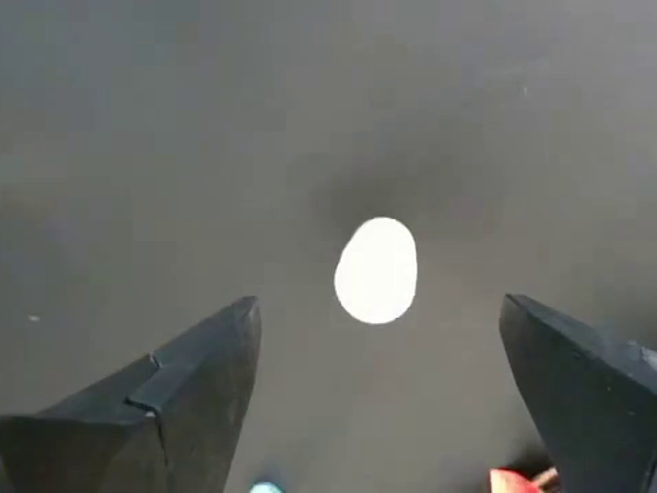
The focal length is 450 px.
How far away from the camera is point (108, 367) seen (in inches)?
10.77

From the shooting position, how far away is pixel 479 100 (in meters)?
0.202

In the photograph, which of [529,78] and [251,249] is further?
[251,249]

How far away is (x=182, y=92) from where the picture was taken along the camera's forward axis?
0.229m

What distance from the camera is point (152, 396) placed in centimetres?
6.3

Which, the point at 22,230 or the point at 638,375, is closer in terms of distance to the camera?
the point at 638,375

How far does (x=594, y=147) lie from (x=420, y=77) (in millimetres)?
86

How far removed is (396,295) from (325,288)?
72 mm

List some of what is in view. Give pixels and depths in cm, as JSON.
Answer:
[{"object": "white bottle", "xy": [377, 271], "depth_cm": 17.0}]

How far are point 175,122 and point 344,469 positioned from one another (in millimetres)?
214

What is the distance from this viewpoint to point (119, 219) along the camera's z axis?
25.1 centimetres

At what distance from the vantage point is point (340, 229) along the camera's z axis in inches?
8.98

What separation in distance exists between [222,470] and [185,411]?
0.023 metres

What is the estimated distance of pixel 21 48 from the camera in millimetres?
241

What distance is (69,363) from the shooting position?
0.279 metres

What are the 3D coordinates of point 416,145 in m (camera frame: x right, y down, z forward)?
(0.043, -0.048, 0.212)

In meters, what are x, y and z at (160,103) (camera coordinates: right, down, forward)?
(-0.086, -0.074, 0.233)

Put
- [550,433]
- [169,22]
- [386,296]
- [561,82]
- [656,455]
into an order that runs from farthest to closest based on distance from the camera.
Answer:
[169,22] → [561,82] → [386,296] → [550,433] → [656,455]
